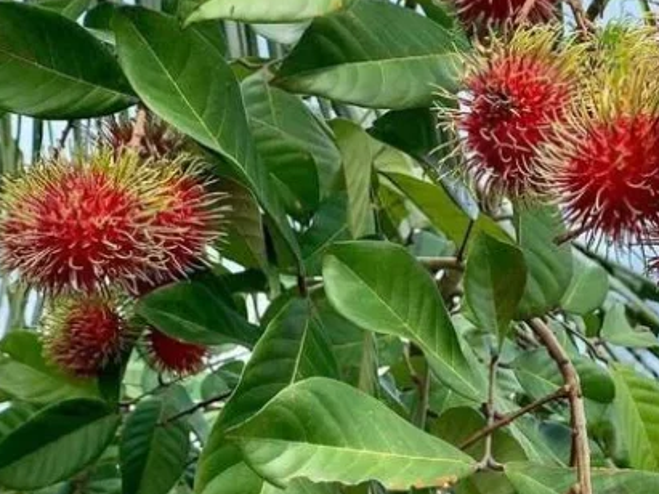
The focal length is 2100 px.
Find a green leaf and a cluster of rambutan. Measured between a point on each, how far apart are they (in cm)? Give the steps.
Green leaf: pixel (226, 470), depth ≈ 62.9 cm
Cluster of rambutan: pixel (106, 242), depth ≈ 65.8 cm
Difference in the image plane ≈ 8.0 cm
Depth difference = 65.8 - 62.9 = 2.9 cm
Distance = √(difference in the image plane² + depth difference²) = √(8.0² + 2.9²) = 8.5 cm
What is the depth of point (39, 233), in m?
0.664
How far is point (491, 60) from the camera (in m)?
0.659
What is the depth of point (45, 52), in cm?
67.0
